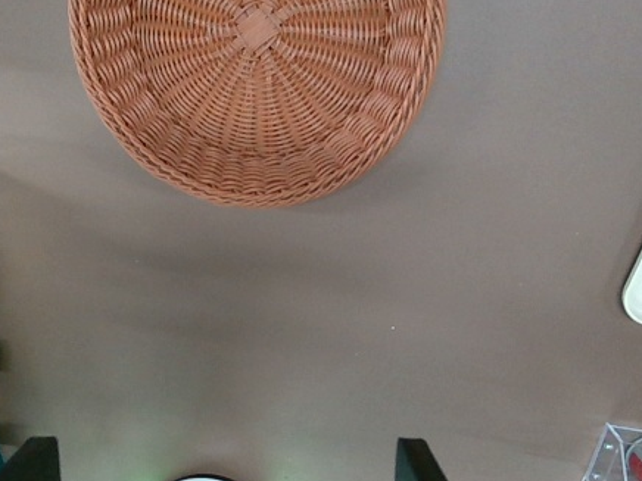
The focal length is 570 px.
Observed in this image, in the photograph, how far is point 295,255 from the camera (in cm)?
57.7

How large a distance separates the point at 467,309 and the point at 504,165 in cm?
15.1

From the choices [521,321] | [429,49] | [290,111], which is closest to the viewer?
[429,49]

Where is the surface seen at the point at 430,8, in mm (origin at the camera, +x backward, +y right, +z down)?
(-447, 82, -176)

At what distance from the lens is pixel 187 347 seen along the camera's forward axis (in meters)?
0.62

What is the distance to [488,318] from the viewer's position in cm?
59.8

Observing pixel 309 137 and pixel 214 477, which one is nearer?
pixel 309 137

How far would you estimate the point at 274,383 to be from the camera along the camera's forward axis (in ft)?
2.08

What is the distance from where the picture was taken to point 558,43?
502mm

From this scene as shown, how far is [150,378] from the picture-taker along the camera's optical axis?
0.64 metres

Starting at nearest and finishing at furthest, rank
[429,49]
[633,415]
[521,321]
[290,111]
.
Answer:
[429,49]
[290,111]
[521,321]
[633,415]

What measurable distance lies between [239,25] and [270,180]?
0.441 ft

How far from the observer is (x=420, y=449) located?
0.14m

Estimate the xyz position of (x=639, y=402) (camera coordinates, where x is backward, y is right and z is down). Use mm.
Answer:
(-630, 339, 174)

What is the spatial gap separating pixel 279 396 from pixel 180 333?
133 mm

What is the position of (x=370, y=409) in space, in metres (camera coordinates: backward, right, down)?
(-0.643, 0.055, 0.191)

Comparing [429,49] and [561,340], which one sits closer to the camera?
[429,49]

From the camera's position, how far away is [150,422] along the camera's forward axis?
0.66 meters

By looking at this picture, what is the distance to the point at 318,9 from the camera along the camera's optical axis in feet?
1.60

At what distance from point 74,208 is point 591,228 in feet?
1.66

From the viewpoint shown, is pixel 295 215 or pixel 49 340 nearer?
pixel 295 215

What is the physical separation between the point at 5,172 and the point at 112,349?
221mm

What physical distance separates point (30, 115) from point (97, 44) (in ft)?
0.40
